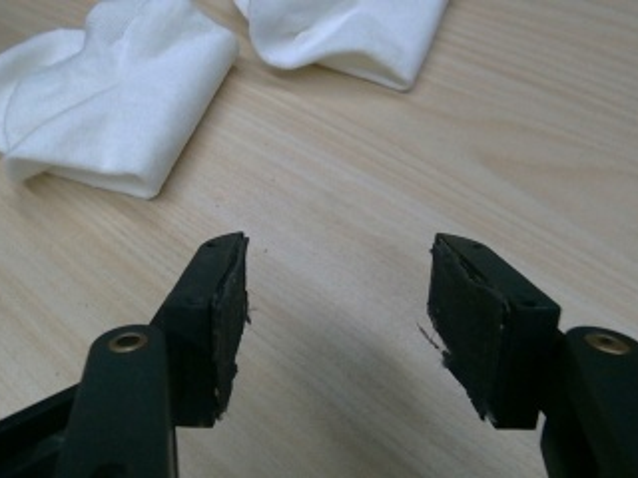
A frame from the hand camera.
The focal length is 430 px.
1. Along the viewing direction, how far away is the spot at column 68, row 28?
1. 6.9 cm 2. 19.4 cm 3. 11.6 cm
2
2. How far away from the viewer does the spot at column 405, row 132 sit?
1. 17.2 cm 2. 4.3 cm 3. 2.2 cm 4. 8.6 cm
1
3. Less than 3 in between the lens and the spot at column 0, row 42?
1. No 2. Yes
1
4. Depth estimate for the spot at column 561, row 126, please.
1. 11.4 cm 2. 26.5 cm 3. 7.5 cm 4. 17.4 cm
4
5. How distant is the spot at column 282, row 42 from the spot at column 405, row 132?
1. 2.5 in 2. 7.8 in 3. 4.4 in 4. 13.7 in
1
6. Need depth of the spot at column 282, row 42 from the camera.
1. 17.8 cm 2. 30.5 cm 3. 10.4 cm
1
